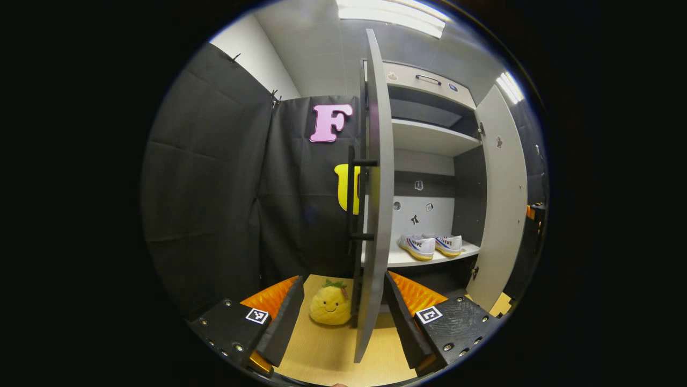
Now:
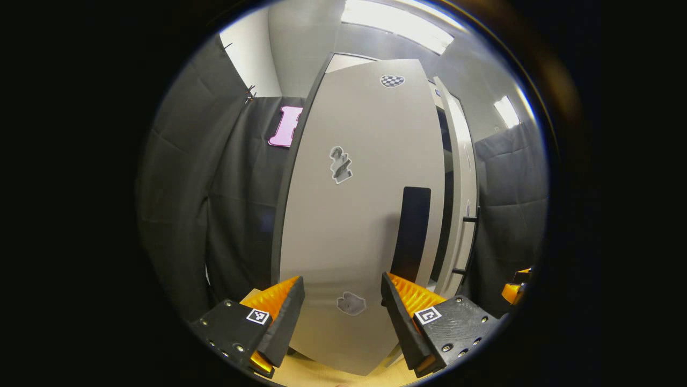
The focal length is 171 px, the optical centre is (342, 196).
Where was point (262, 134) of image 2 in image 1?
[301, 133]
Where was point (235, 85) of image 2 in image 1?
[258, 92]
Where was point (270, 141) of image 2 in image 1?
[311, 138]
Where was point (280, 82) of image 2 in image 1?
[296, 84]
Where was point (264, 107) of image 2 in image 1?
[295, 108]
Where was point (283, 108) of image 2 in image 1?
[315, 107]
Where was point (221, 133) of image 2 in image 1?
[262, 137]
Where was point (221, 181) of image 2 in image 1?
[270, 181]
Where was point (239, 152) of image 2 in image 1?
[282, 153]
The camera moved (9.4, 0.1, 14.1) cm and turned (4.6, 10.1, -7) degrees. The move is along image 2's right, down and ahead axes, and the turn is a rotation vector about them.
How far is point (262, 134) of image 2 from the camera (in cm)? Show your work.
Match in image 1: (301, 133)
Lens distortion: too large to triangulate
Depth by eye ≈ 106.4 cm
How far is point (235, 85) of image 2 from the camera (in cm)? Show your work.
Match in image 1: (258, 92)
Lens distortion: too large to triangulate
Depth by eye ≈ 76.9 cm
